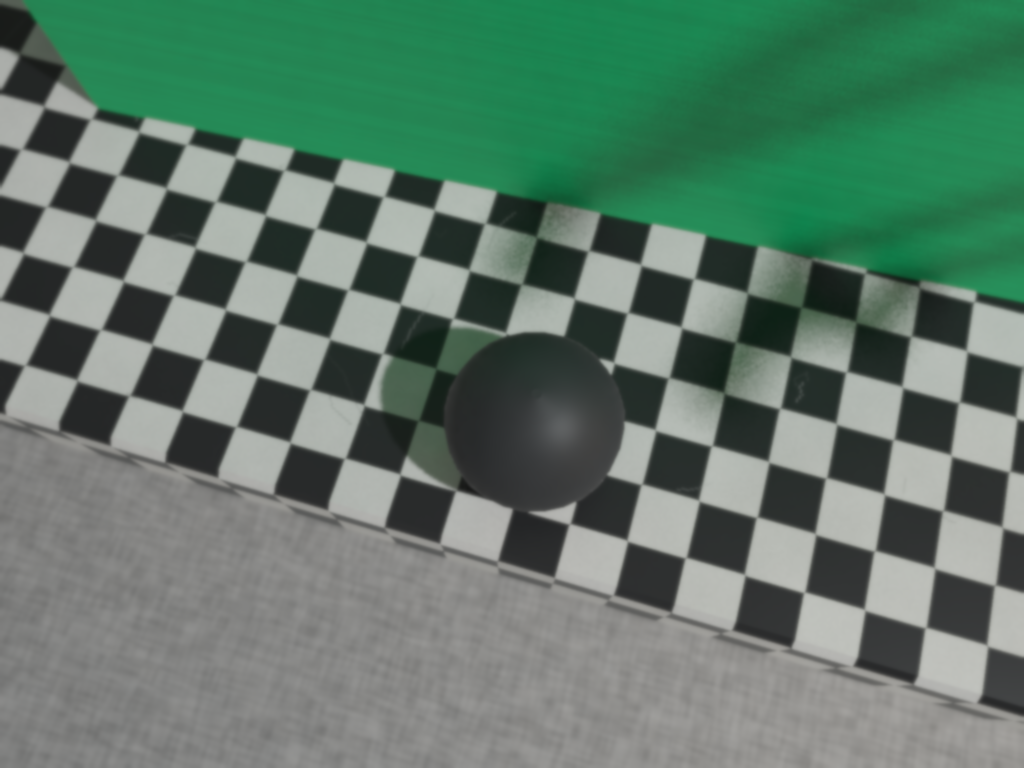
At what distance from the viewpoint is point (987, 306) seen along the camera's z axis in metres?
0.242

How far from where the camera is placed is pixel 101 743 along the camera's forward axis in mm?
913

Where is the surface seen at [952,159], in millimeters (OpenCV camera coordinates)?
(92, -47, 196)

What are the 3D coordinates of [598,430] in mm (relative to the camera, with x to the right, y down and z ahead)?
(18, 10, 196)

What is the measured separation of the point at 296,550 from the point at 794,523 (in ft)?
2.673

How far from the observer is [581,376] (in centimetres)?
19.6

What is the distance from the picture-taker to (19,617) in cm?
95.0

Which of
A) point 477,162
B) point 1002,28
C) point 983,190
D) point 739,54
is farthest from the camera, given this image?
point 477,162

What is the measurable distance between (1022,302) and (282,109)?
19.7cm

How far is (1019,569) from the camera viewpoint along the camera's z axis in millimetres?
221

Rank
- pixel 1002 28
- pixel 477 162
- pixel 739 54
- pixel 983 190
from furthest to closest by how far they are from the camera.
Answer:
1. pixel 477 162
2. pixel 983 190
3. pixel 739 54
4. pixel 1002 28

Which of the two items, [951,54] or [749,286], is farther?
[749,286]

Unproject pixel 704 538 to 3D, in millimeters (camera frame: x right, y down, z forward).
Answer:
(46, 37, 223)

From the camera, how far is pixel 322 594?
0.958 metres

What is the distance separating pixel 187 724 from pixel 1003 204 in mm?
909

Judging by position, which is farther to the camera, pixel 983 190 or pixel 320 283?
pixel 320 283

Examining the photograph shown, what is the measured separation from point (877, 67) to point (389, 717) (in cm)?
86.1

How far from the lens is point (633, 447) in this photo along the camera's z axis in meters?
0.230

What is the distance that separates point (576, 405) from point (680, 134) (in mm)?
67

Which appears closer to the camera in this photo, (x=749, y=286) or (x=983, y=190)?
(x=983, y=190)

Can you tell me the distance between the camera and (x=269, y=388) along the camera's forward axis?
234 mm

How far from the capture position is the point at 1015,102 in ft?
0.578
